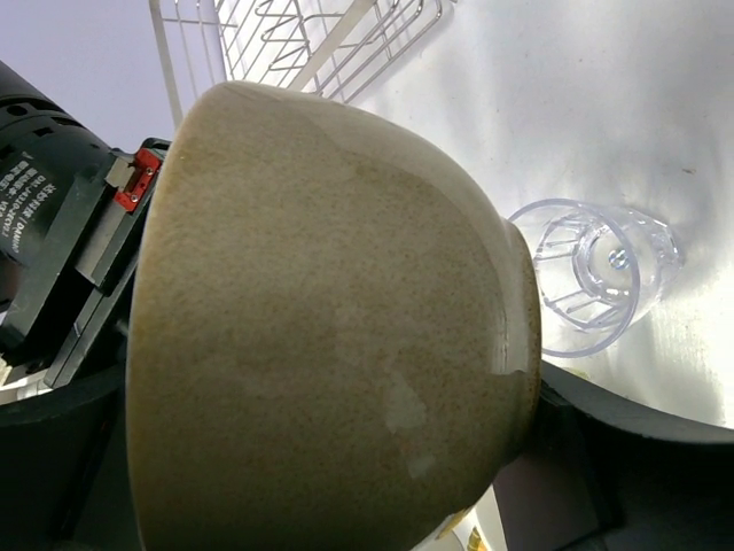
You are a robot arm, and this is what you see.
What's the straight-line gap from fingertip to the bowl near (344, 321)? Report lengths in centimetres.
8.2 cm away.
